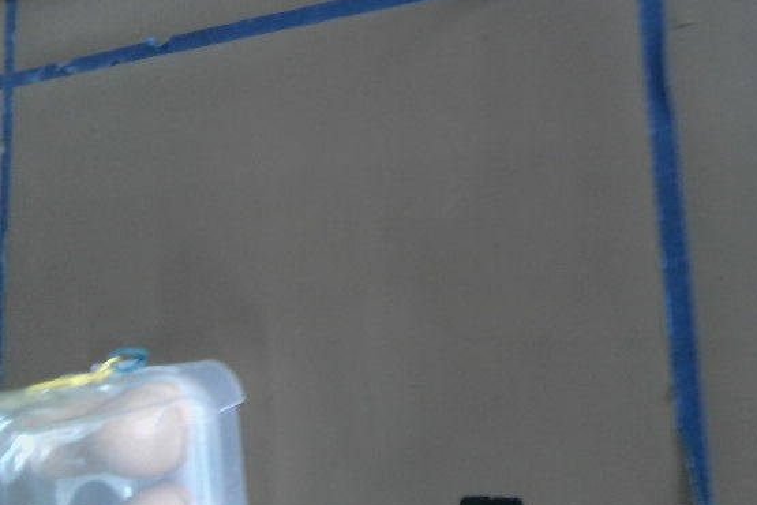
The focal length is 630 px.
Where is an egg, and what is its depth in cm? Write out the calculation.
Pixel: (141, 442)
Opposite edges: (97, 430), (188, 430)
Size in pixels = 188 - 97 = 91 px
True size ≈ 4.3 cm
Distance from the camera = focal length * true size / size in pixels = 630 * 4.3 / 91 = 29.8 cm
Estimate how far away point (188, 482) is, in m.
0.281
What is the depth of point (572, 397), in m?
0.253
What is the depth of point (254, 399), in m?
0.312
